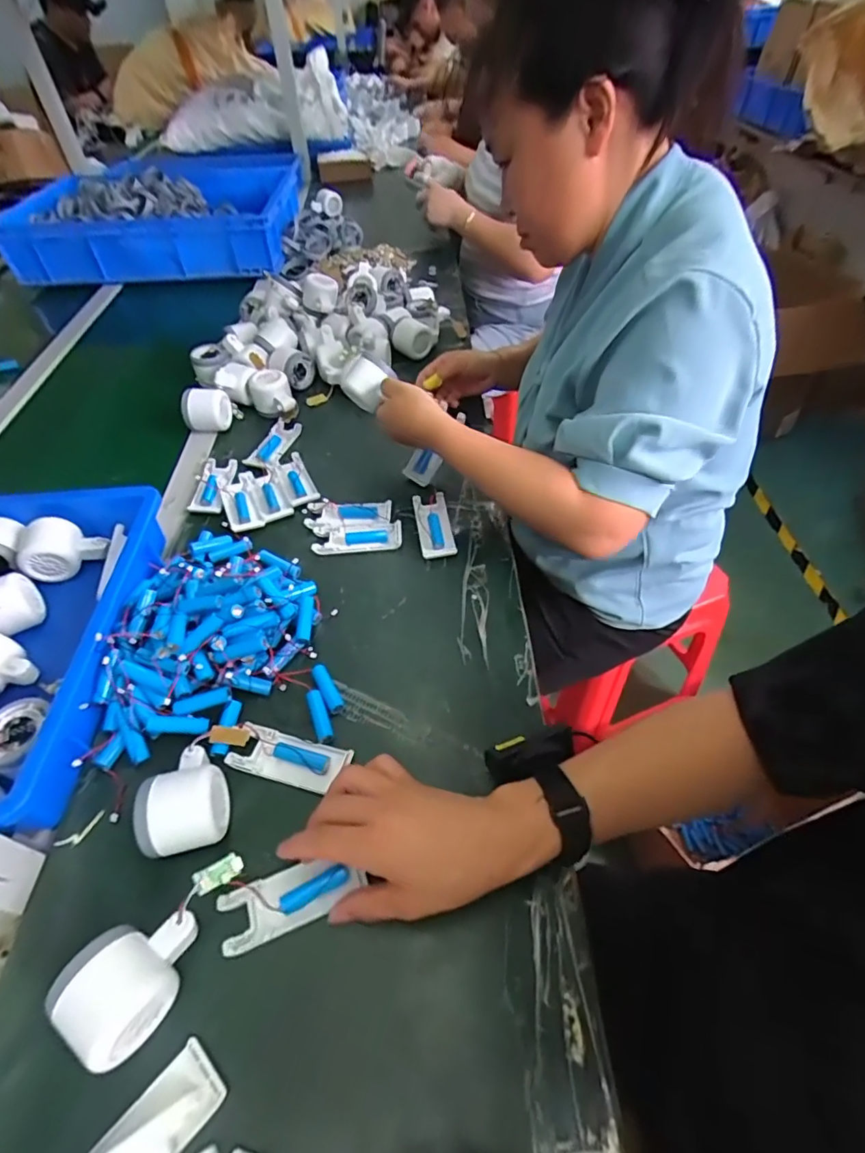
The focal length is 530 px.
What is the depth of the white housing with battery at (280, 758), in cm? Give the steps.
Endpoints: (231, 746), (336, 776)
Actual span ≈ 9.3 cm
Span in the image = √((336 − 231)² + (776 − 746)²) = 109 px
Depth = focal length × actual span / span in the image = 530 × 9.3 / 109 = 45.2 cm
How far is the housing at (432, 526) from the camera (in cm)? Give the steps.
Endpoints: (435, 493), (448, 557)
Actual span ≈ 7.8 cm
Span in the image = √((448 − 435)² + (557 − 493)²) = 65 px
Depth = focal length × actual span / span in the image = 530 × 7.8 / 65 = 63.6 cm
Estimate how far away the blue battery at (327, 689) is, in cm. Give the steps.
Endpoints: (315, 665), (339, 712)
Actual span ≈ 5.0 cm
Span in the image = √((339 − 315)² + (712 − 665)²) = 53 px
Depth = focal length × actual span / span in the image = 530 × 5.0 / 53 = 50.0 cm
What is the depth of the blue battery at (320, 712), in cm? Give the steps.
Endpoints: (313, 688), (327, 743)
Actual span ≈ 5.0 cm
Span in the image = √((327 − 313)² + (743 − 688)²) = 57 px
Depth = focal length × actual span / span in the image = 530 × 5.0 / 57 = 46.5 cm
